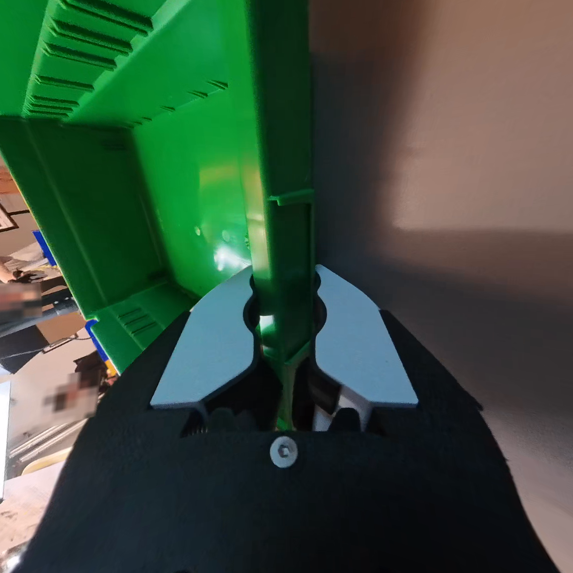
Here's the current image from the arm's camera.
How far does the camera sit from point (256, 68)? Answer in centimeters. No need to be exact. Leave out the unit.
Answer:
7
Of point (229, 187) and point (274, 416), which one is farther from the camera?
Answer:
point (229, 187)
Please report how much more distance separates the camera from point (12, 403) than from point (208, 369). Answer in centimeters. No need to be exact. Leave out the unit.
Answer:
367
